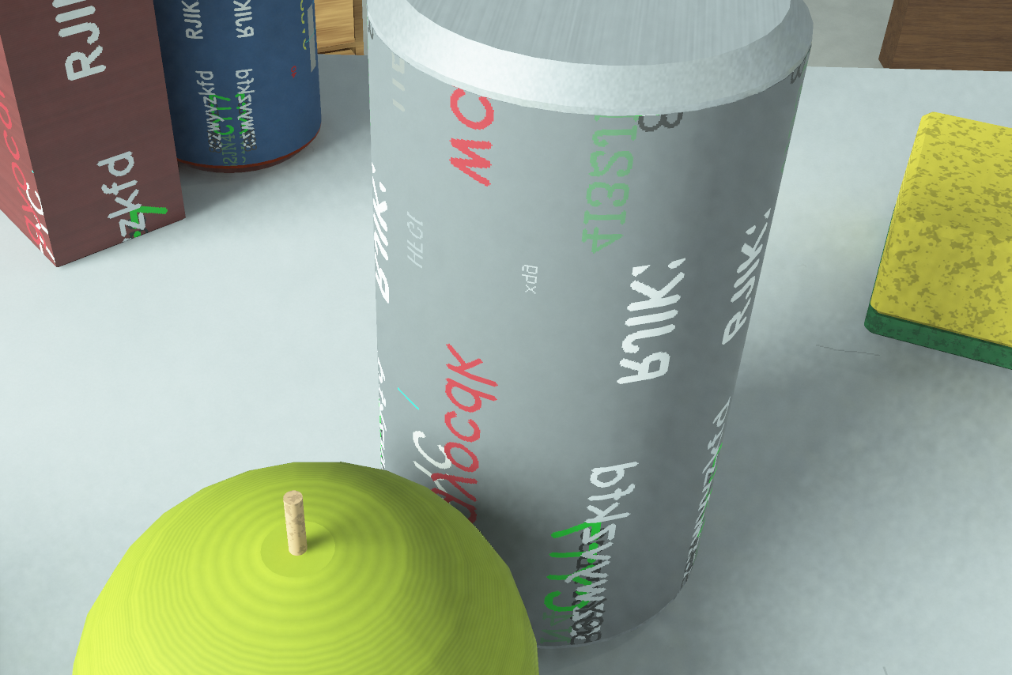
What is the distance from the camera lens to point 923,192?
0.296m

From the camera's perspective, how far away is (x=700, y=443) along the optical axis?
0.205 m

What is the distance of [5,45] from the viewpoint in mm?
274

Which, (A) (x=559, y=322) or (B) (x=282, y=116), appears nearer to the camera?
(A) (x=559, y=322)

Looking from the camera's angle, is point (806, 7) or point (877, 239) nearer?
point (806, 7)

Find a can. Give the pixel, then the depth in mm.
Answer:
(574, 273), 168 mm

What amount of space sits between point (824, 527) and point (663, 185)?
4.85 inches

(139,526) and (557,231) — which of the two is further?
(139,526)

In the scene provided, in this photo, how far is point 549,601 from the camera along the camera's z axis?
21.5 cm

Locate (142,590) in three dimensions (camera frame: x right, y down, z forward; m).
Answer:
(-0.050, 0.035, 0.163)

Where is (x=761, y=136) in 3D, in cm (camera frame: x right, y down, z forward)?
(3.6, -2.8, 16.6)

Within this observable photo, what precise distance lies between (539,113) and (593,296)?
0.098 feet

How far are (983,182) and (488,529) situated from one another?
17.3 centimetres

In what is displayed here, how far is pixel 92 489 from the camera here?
0.255 meters

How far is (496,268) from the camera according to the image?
0.171 metres

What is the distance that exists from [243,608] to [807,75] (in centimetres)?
32.7

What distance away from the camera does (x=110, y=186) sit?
1.025 feet

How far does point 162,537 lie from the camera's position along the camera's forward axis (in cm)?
17.0
